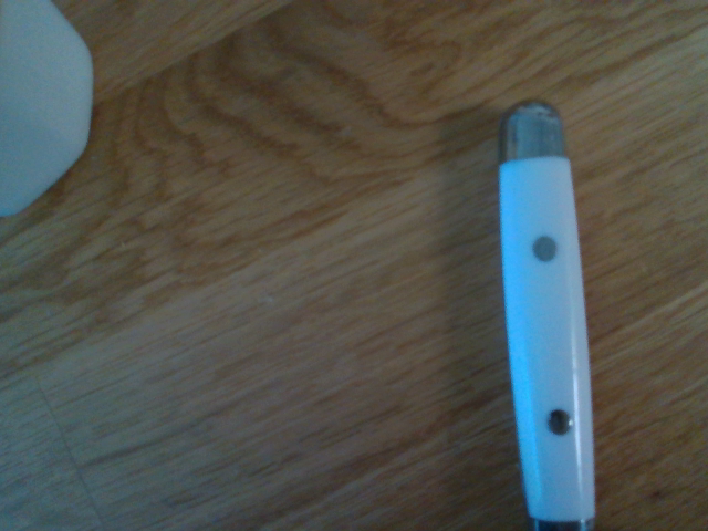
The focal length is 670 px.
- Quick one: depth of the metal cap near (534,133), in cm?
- ~14.3 cm
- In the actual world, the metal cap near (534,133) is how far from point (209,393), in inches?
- ~3.7 in
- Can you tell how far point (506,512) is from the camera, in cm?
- ~14.9 cm
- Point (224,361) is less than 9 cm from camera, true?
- no
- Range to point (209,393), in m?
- ~0.156 m
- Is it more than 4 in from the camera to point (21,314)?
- yes
